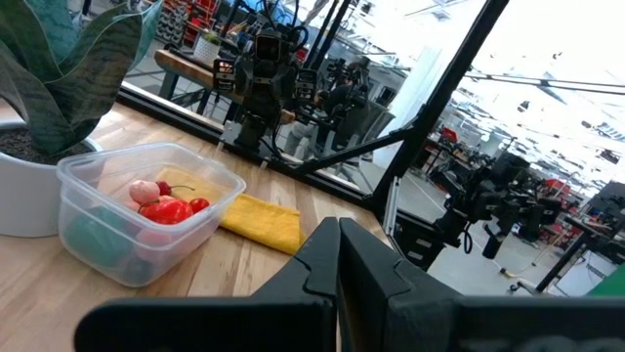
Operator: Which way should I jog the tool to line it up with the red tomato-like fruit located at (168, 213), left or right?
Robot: left
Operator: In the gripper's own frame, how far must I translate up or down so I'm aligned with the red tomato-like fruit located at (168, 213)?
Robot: 9.0 centimeters down
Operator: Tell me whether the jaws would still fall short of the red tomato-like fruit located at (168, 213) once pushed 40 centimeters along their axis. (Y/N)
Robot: N
